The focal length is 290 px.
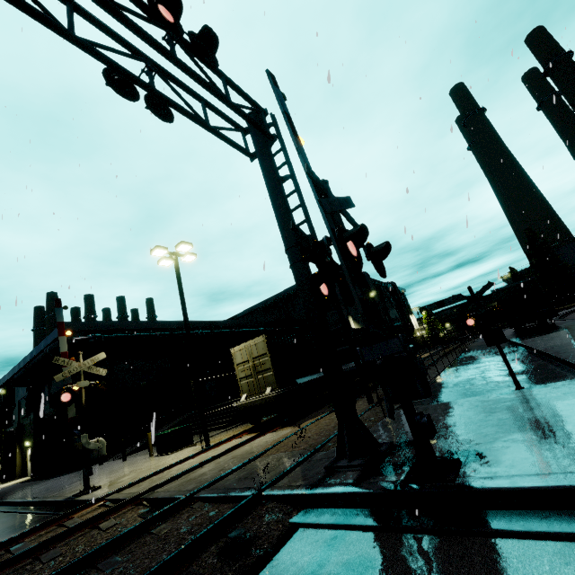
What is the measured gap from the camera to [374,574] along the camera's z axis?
2.94 meters

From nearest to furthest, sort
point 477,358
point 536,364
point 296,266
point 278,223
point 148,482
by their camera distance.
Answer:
point 296,266 < point 278,223 < point 148,482 < point 536,364 < point 477,358

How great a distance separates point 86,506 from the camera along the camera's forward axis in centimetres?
823

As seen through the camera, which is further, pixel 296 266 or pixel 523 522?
pixel 296 266

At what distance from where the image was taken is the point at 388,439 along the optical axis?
20.7 ft

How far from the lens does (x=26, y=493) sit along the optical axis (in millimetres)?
15383

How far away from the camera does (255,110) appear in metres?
7.50

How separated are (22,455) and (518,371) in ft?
140

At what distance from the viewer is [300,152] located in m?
5.17

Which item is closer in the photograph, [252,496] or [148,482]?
[252,496]

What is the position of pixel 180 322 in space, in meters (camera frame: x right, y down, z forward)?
(-11.35, 3.66, 30.39)

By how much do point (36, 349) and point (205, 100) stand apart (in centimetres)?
2943

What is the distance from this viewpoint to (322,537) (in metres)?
3.85

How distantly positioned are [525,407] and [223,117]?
9.70 m

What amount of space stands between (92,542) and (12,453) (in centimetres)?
3802

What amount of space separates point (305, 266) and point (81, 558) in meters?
6.40

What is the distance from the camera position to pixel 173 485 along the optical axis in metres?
7.83

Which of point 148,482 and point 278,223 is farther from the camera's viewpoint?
point 148,482

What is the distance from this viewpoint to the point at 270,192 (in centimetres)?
729

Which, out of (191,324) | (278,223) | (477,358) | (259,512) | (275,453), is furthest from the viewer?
(191,324)

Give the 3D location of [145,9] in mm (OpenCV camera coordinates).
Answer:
(-2591, -5059, 5230)

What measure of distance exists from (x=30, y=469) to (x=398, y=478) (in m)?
38.0

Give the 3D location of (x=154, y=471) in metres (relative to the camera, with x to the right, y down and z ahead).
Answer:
(-4.99, 6.92, 10.84)
